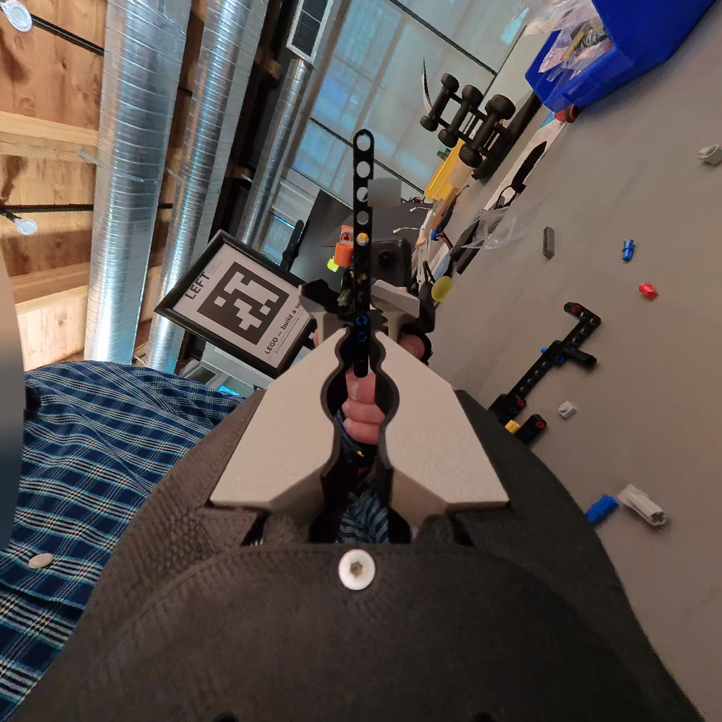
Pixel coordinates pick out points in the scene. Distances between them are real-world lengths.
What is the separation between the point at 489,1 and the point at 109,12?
4.028 metres

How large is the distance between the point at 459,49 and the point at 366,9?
123.1 cm

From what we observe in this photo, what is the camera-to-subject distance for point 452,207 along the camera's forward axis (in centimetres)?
144.0

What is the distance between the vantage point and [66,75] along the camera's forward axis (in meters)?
2.154

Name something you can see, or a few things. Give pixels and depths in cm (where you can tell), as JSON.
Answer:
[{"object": "black L-shaped beam assembly", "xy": [547, 367], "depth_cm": 22.3}, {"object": "long black holed beam", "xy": [362, 187]}, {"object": "blue bin", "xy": [625, 50], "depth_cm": 30.3}]

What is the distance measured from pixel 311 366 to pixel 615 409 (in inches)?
6.48

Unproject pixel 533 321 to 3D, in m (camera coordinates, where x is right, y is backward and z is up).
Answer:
(0.159, -0.279, 0.036)

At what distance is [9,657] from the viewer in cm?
15.4

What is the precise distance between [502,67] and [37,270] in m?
5.500

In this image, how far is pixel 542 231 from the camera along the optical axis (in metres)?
0.363

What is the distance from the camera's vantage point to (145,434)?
0.985 ft

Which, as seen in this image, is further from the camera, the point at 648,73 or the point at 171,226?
the point at 171,226

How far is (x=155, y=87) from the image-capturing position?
215.2 cm

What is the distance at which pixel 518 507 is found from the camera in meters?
0.063

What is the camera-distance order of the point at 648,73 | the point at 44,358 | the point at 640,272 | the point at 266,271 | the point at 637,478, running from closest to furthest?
the point at 637,478 → the point at 640,272 → the point at 648,73 → the point at 266,271 → the point at 44,358

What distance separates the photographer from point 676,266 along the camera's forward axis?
0.174 metres

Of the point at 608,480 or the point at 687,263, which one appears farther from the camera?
the point at 687,263

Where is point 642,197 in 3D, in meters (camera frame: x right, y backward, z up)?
(0.217, -0.233, 0.126)
